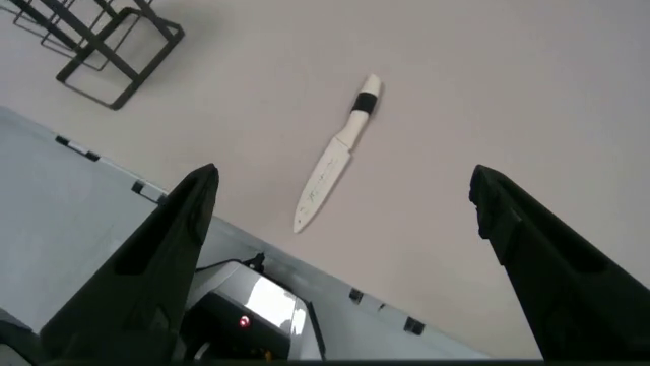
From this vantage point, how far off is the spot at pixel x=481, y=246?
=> 30.3 cm.
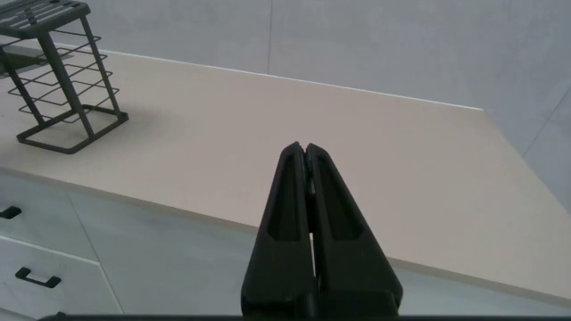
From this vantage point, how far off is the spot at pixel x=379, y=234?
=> 39.7 cm.
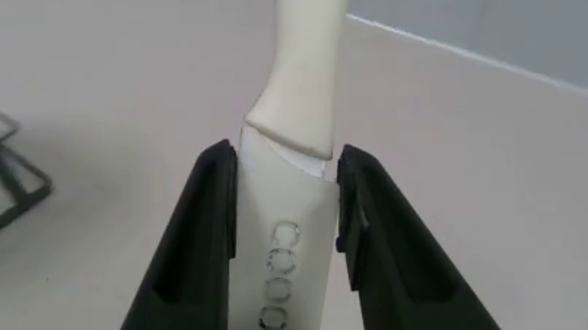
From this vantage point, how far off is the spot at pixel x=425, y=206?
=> 36.7 cm.
